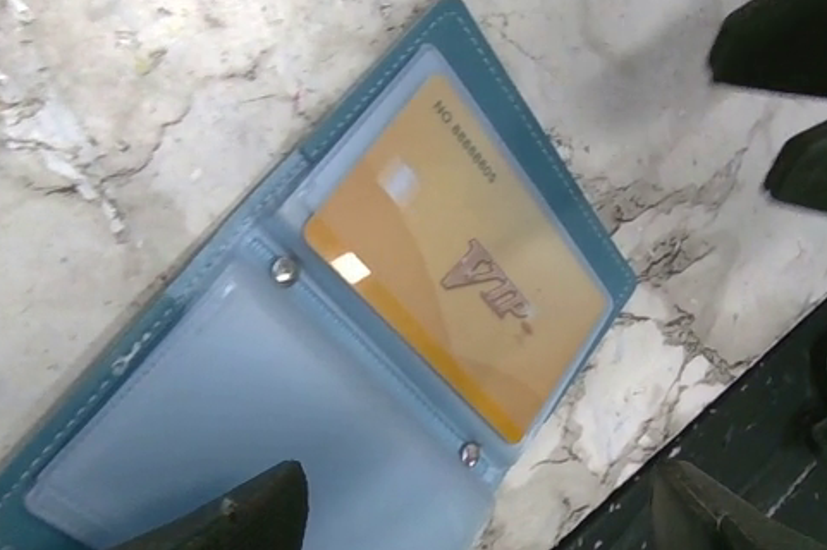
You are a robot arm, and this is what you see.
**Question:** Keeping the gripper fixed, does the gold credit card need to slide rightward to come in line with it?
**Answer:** yes

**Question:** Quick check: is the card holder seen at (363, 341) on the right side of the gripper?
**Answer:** no

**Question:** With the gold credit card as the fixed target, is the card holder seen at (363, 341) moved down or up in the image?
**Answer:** up

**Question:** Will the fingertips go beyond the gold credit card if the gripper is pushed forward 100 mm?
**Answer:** yes

